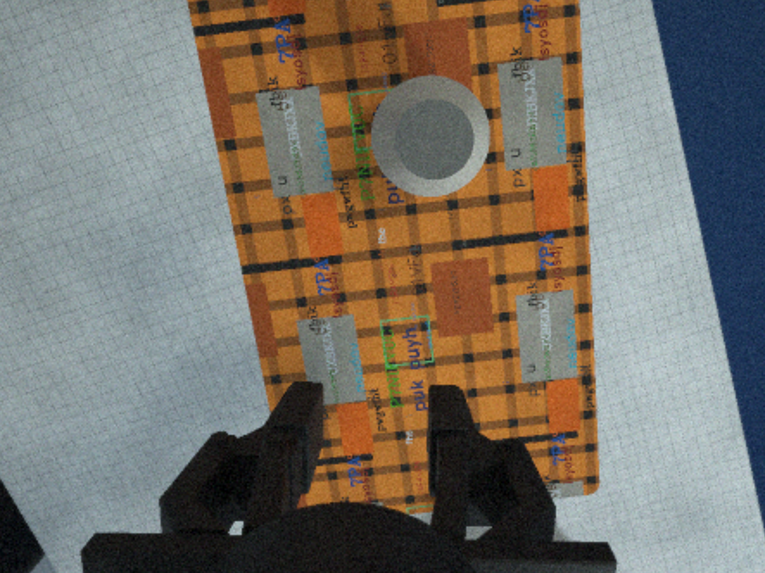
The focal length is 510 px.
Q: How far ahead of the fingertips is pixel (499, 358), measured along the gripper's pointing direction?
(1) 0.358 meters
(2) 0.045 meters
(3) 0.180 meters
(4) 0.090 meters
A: (3)
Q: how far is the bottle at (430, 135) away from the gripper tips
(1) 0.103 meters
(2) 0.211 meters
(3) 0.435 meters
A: (1)
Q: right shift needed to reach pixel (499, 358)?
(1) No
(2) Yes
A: (2)
